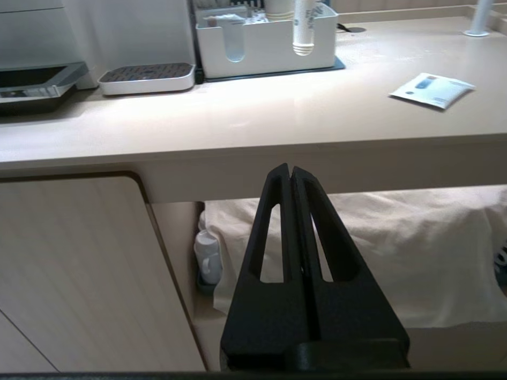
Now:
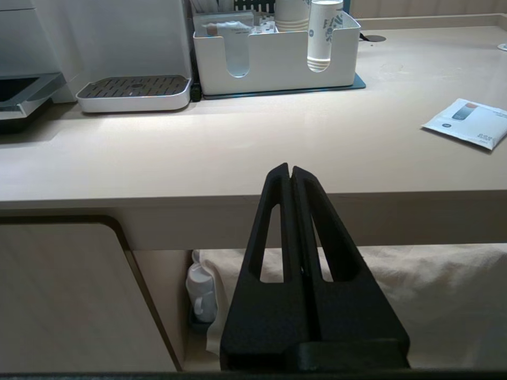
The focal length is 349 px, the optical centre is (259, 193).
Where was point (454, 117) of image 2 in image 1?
[416, 86]
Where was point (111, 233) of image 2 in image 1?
[134, 186]
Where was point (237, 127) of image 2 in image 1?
[236, 101]
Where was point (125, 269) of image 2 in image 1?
[145, 219]
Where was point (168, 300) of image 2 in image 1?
[179, 258]
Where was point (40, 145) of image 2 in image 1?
[70, 121]
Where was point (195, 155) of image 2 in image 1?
[202, 122]
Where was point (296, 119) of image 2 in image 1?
[285, 94]
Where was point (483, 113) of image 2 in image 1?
[441, 82]
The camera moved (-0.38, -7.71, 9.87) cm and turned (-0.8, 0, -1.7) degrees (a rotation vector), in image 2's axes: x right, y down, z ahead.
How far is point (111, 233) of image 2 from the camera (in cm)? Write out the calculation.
Same point in image 1: (134, 186)
Lens distortion: small
With the camera's turn undone = (134, 186) rotated by (0.8, 0, 1.7) degrees = (134, 177)
Disparity in y = 177 - 233 = -56 px
Pixels from centre = 177 - 193 = -16 px
Depth = (focal length · move down - pixels from centre · move ahead) / disparity = (349 · (-7.71) - (-16) · 9.87) / (-56) = (-2690.79 - (-157.92)) / (-56) = -2532.87 / (-56) = 45.2 cm
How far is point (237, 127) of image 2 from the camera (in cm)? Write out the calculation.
Same point in image 1: (236, 101)
Lens distortion: small
With the camera's turn undone = (236, 101) rotated by (0.8, 0, 1.7) degrees = (239, 95)
Disparity in y = 95 - 127 = -32 px
Pixels from centre = 95 - 193 = -98 px
Depth = (focal length · move down - pixels from centre · move ahead) / disparity = (349 · (-7.71) - (-98) · 9.87) / (-32) = (-2690.79 - (-967.26)) / (-32) = -1723.53 / (-32) = 53.9 cm
